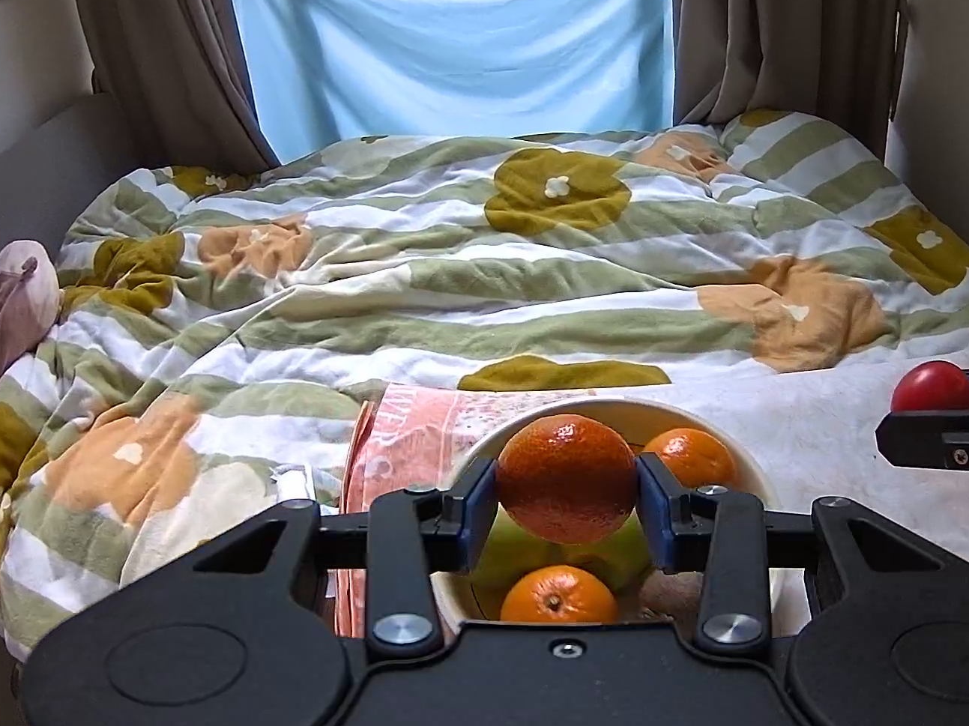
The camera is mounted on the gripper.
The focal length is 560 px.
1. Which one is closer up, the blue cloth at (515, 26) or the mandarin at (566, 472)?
mandarin
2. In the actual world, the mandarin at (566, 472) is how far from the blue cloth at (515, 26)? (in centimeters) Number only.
144.5
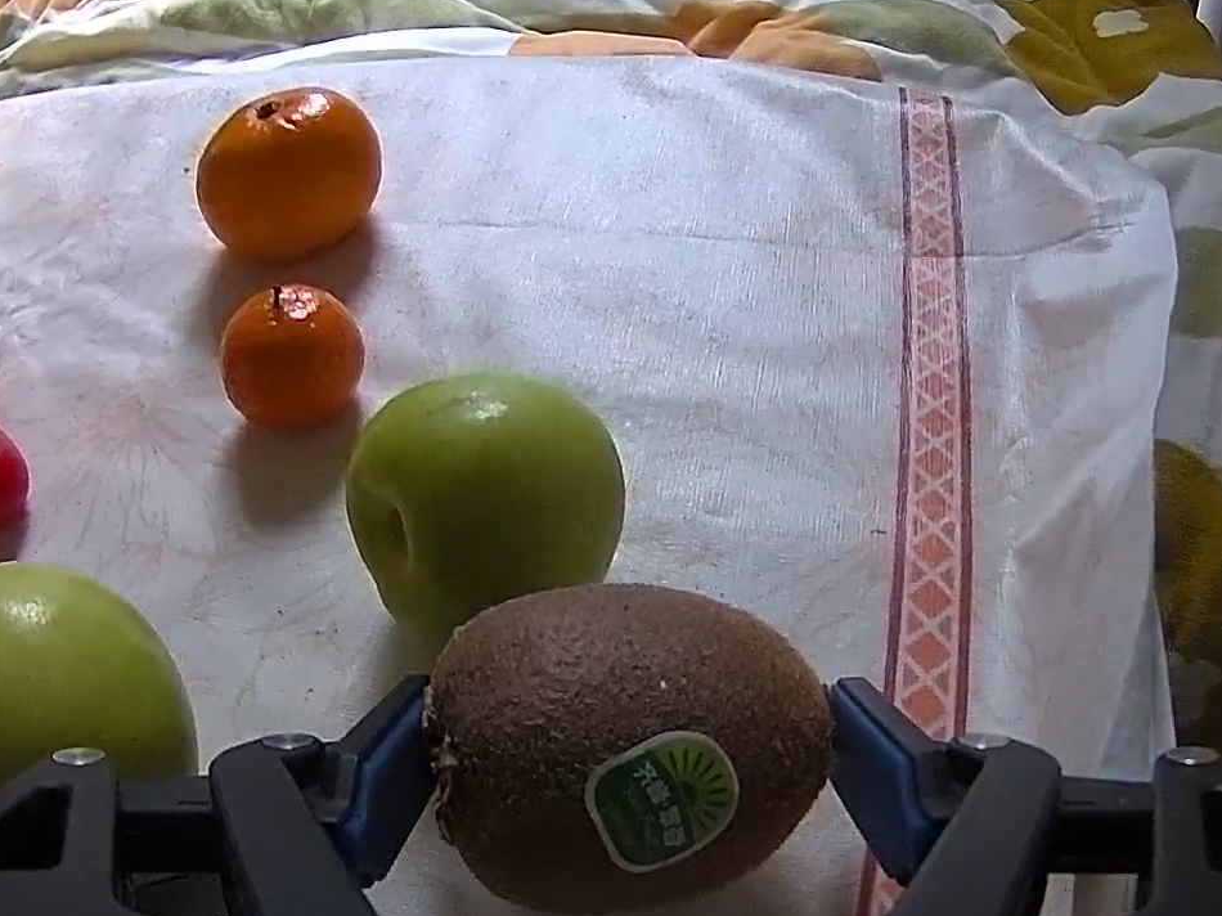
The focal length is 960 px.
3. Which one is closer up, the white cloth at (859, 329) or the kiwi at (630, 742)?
kiwi
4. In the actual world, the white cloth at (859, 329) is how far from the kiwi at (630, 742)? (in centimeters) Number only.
16.2
